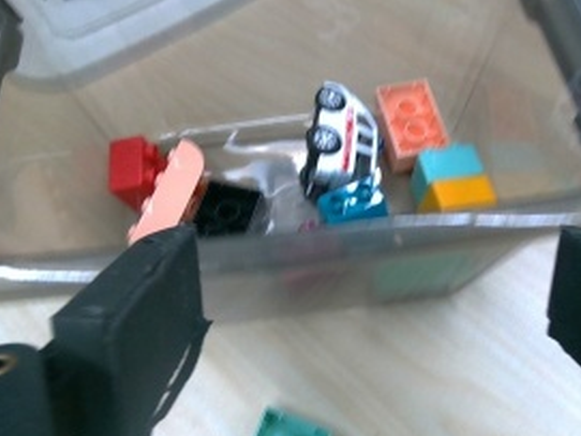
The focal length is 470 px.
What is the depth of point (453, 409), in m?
0.229
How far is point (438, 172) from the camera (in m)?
0.251
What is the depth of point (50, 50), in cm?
21.3
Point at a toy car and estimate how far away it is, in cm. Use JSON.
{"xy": [341, 140], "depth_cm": 24.4}
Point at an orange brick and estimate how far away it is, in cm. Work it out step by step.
Position in the image: (412, 121)
Opposite edges: (385, 132), (438, 114)
Apparent span = √((438 - 385)² + (132 - 114)²) = 56 px
Real span ≈ 3.5 cm
Depth = focal length × real span / apparent span = 470 × 3.5 / 56 = 29.4 cm
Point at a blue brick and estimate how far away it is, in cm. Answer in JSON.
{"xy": [352, 205], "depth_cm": 23.8}
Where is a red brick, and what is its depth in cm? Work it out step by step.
Position in the image: (136, 166)
Opposite edges: (114, 192), (148, 142)
Apparent span = √((148 - 114)² + (192 - 142)²) = 60 px
Real span ≈ 3.3 cm
Depth = focal length × real span / apparent span = 470 × 3.3 / 60 = 25.9 cm
